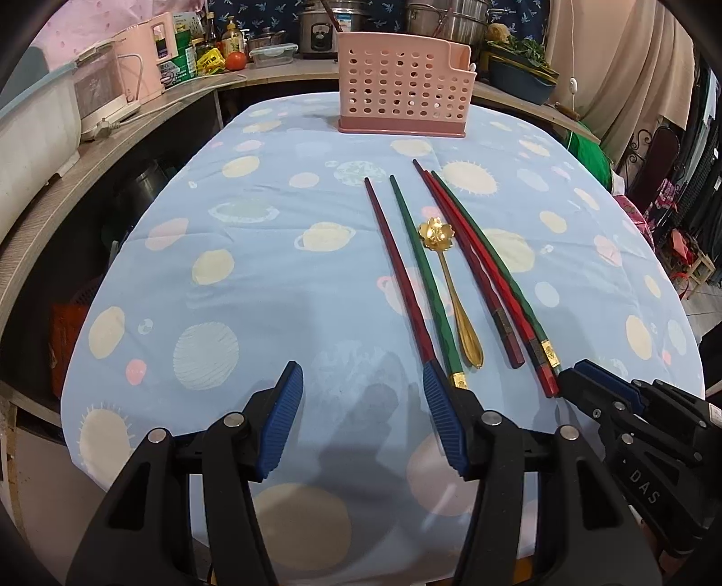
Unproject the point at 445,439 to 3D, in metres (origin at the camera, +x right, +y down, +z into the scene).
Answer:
(0.030, 0.052, 0.085)

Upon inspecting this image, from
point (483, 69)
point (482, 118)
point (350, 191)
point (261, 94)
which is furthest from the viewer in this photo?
point (483, 69)

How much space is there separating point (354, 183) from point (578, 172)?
0.406m

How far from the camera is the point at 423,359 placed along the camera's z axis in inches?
5.93

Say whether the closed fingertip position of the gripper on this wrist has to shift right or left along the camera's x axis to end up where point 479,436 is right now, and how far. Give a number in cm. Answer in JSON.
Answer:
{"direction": "right", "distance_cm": 3.6}

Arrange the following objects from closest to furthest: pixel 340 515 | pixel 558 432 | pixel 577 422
1. pixel 558 432
2. pixel 340 515
3. pixel 577 422

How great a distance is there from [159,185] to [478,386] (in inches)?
26.31

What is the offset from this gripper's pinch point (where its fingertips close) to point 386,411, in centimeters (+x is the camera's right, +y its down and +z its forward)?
(1.3, 2.7, 0.3)

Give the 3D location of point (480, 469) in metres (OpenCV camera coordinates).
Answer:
(0.033, 0.050, 0.061)

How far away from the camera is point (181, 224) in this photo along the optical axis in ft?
0.708

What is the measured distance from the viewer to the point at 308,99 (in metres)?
0.452

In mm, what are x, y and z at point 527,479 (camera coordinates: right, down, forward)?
(92, 104, 107)

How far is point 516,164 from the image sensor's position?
0.996 feet

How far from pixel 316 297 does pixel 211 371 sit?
3.16 inches

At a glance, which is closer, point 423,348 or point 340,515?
point 340,515

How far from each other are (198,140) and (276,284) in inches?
26.60

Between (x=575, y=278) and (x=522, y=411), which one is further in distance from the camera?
(x=575, y=278)

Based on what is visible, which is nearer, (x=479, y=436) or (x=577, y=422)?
(x=479, y=436)

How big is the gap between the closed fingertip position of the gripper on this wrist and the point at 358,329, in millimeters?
34

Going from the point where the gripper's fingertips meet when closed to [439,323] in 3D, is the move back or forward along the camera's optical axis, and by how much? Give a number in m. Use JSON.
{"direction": "forward", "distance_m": 0.032}

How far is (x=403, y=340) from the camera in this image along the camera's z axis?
0.159 meters

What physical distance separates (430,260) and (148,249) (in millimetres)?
247

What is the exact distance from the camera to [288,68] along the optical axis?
0.564 m

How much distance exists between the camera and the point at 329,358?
15.1 centimetres

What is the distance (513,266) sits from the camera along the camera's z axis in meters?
0.196

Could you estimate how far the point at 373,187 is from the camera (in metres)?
0.249

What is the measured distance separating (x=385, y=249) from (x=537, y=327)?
0.402 feet
